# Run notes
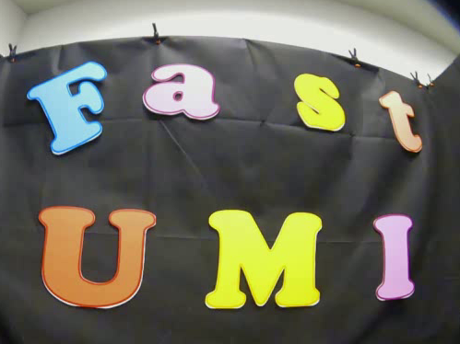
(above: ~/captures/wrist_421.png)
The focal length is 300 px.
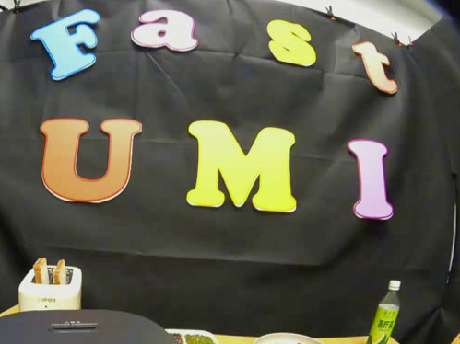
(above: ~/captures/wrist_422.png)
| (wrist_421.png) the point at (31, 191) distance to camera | 70.7 cm |
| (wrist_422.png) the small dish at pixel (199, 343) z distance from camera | 59.5 cm |
